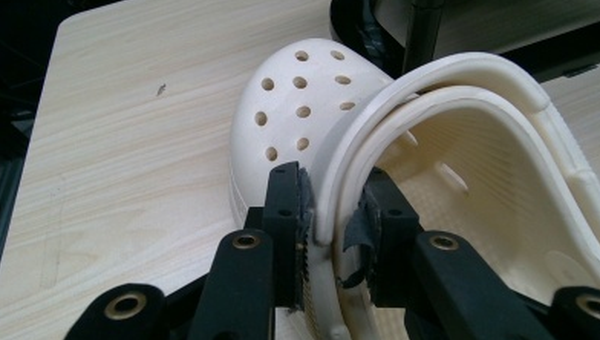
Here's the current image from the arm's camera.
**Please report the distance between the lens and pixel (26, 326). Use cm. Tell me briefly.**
17.4 cm from the camera.

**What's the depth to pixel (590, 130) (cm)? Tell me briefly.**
20.8 cm, roughly.

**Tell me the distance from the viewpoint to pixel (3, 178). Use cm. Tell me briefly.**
I'd say 107.5 cm.

